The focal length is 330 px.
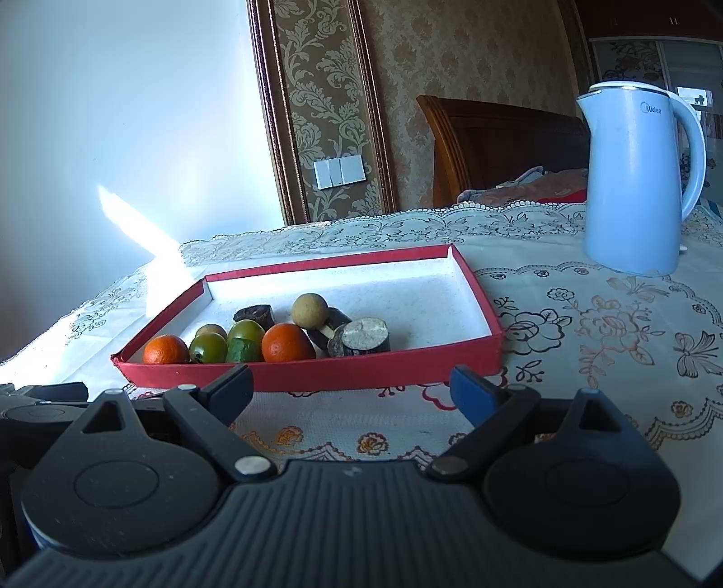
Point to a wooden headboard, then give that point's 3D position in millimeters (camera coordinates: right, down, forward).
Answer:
[497, 145], at (661, -635, 1322)

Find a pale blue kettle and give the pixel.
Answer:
(633, 181)

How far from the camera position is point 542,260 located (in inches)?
14.58

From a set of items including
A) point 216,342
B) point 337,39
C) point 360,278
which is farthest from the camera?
point 337,39

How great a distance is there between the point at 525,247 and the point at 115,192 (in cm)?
101.3

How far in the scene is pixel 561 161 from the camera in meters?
1.642

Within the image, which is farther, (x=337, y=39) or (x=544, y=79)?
(x=544, y=79)

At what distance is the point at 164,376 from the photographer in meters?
0.238

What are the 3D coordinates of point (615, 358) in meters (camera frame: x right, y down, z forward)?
(0.198, 0.054, 0.190)

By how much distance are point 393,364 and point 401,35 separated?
1372 mm

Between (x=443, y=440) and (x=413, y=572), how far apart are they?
0.157 m

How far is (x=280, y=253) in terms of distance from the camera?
0.584 m

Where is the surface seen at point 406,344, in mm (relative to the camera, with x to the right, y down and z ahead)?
(45, 47, 267)

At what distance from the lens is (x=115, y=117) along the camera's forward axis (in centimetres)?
70.9

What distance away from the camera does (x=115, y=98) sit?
0.689m

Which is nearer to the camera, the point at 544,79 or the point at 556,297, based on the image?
the point at 556,297

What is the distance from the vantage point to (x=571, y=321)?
24.5 centimetres

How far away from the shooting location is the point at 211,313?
0.385 m

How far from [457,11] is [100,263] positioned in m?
1.835
